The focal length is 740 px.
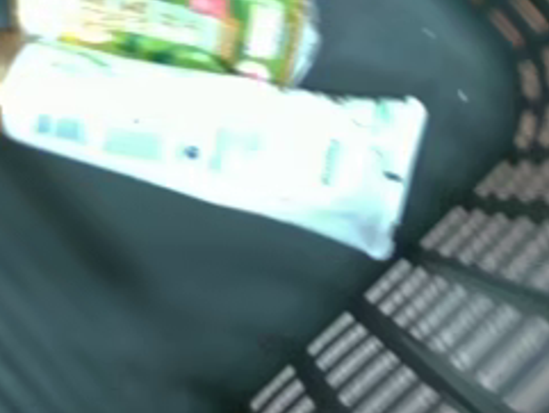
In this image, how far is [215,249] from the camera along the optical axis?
1.215 ft

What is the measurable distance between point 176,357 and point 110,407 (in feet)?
0.133

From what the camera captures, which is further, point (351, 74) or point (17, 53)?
point (351, 74)

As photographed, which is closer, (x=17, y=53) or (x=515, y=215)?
(x=515, y=215)

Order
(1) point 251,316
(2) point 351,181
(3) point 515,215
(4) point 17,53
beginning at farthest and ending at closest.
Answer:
(1) point 251,316 > (2) point 351,181 > (4) point 17,53 > (3) point 515,215

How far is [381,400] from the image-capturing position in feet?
0.835

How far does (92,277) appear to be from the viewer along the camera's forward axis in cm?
36.7

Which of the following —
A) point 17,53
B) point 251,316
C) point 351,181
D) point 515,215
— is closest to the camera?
point 515,215

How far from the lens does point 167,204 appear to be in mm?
369

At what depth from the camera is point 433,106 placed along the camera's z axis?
1.231 ft

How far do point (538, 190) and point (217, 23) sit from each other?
148mm

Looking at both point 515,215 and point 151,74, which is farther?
point 151,74

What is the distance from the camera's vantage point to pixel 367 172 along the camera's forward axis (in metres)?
0.344

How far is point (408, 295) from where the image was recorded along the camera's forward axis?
1.029ft

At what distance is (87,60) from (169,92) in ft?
0.127

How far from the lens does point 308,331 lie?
1.199ft

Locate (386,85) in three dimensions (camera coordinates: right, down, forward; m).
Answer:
(0.056, -0.061, 0.374)

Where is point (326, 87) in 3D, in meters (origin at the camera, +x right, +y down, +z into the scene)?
(0.026, -0.060, 0.374)

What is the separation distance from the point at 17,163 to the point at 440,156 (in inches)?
8.35

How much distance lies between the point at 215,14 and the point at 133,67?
43 millimetres

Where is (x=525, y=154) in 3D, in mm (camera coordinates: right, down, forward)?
(113, -24, 335)

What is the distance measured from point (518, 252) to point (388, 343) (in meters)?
0.061

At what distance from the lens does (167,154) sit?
330 millimetres
